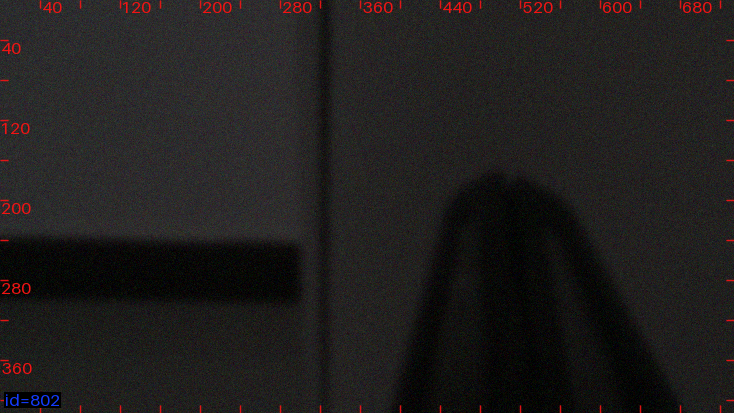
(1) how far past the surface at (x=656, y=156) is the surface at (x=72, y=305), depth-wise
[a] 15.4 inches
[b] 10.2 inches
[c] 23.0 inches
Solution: [a] 15.4 inches
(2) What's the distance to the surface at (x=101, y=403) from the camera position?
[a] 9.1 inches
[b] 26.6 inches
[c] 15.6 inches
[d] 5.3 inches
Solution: [b] 26.6 inches
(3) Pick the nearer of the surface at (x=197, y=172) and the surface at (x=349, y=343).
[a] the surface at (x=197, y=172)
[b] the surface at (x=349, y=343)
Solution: [b] the surface at (x=349, y=343)
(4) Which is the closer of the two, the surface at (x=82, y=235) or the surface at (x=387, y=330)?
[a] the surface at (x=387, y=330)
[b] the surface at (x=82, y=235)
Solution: [a] the surface at (x=387, y=330)
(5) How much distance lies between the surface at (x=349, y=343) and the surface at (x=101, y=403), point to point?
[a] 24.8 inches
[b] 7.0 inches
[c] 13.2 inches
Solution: [c] 13.2 inches
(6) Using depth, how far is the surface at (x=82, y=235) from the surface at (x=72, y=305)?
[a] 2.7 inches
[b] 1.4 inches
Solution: [a] 2.7 inches
